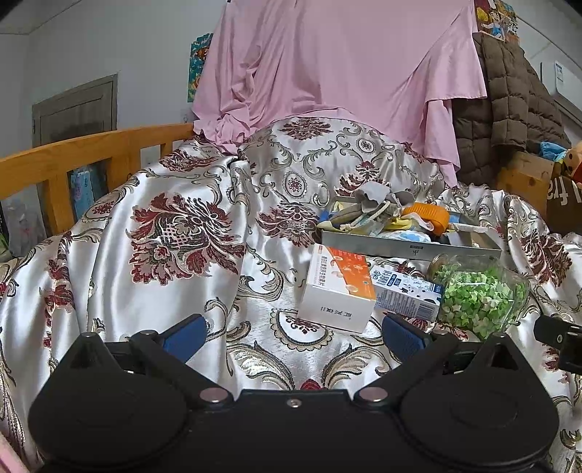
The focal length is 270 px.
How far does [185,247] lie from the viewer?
0.28m

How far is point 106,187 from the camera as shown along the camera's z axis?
49.2 centimetres

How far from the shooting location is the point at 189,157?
594 mm

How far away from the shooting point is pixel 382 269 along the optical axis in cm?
38.5

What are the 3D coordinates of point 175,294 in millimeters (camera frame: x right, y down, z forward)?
(-110, 39, 232)

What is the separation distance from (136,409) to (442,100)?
1097 mm

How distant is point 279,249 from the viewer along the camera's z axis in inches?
16.55

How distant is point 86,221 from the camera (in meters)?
0.28

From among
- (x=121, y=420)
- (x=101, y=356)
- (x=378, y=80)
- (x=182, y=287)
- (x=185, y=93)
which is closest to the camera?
(x=121, y=420)

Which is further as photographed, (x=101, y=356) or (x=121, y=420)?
(x=101, y=356)

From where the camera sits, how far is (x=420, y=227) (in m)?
0.47

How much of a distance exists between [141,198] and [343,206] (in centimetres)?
47.4

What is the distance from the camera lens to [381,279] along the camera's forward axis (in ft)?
1.19

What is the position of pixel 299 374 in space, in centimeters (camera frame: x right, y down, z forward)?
(0.4, 10.1, 20.9)

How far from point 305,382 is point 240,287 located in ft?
0.49

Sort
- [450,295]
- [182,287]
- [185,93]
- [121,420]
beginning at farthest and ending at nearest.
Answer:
[185,93], [450,295], [182,287], [121,420]

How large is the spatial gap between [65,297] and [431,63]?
4.096 feet

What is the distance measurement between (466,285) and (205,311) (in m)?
0.32

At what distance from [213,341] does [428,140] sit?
950 millimetres

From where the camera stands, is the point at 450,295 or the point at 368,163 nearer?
the point at 450,295

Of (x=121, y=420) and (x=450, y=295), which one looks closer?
(x=121, y=420)

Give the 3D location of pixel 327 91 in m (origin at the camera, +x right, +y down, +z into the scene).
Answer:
(0.137, -0.675, 1.007)

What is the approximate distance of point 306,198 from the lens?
655 millimetres
